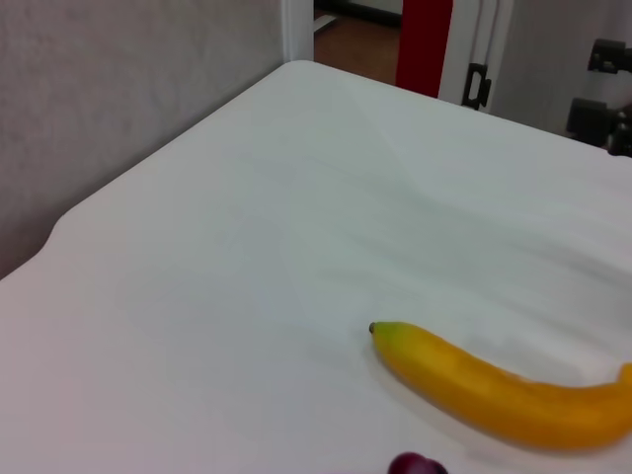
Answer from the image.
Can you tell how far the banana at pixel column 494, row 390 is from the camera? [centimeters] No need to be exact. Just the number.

39

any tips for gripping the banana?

Grip it gently across the middle of its body so it doesn't get squashed.

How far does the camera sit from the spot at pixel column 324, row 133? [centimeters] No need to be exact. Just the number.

68

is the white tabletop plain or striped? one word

Plain

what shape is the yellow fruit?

Long and curved

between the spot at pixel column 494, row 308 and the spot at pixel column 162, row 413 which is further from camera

spot at pixel column 494, row 308

